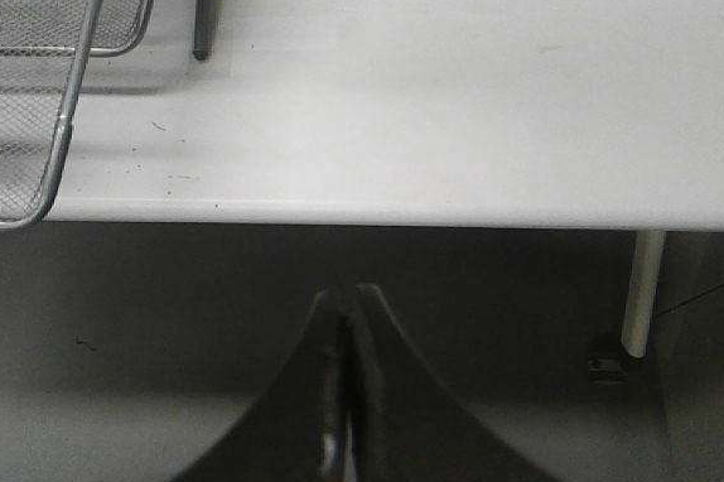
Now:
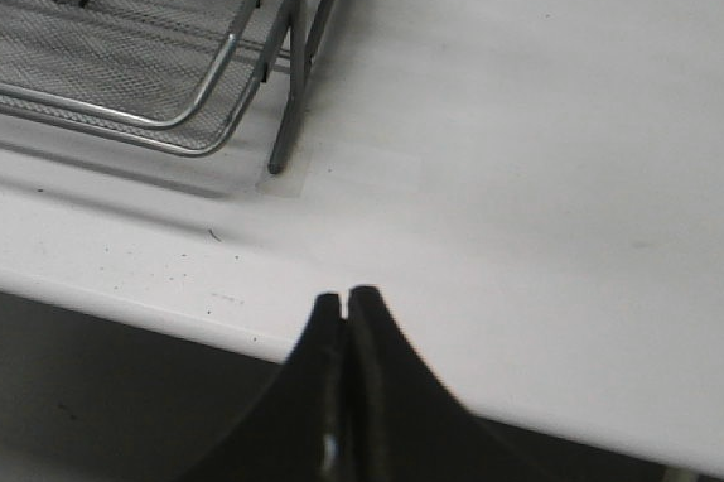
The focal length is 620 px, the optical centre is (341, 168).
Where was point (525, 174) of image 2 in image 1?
[432, 10]
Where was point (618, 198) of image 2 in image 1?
[519, 13]
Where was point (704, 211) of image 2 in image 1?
[597, 7]
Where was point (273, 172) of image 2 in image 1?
[199, 58]
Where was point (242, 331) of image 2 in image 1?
[203, 201]
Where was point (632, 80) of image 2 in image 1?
out of view
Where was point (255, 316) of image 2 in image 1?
[211, 186]
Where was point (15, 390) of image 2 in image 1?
[32, 340]
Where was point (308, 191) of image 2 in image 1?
[236, 69]
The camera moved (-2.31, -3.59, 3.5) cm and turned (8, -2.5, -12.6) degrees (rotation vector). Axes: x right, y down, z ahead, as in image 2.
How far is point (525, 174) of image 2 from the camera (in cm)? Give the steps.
Match in image 1: (432, 10)
Lens distortion: small
Corrected for the turn = (432, 10) rotated by (-8, 2.5, 12.6) degrees = (480, 124)
Shift in y = 124 - 174 = -50 px
Pixels from centre = 124 - 168 = -44 px
Depth = (focal length × move down - pixels from centre × move ahead) / shift = (620 × (-3.59) - (-44) × 3.5) / (-50) = (-2225.8 - (-154)) / (-50) = -2071.8 / (-50) = 41.4 cm
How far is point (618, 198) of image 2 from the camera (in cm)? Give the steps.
Match in image 1: (519, 13)
Lens distortion: small
Corrected for the turn = (519, 13) rotated by (-8, 2.5, 12.6) degrees = (565, 145)
Shift in x = 565 - 618 = -53 px
Pixels from centre = 565 - 341 = 224 px
Depth = (focal length × move right - pixels from centre × move ahead) / shift = (620 × (-2.31) - 224 × 3.5) / (-53) = (-1432.2 - 784) / (-53) = -2216.2 / (-53) = 41.8 cm
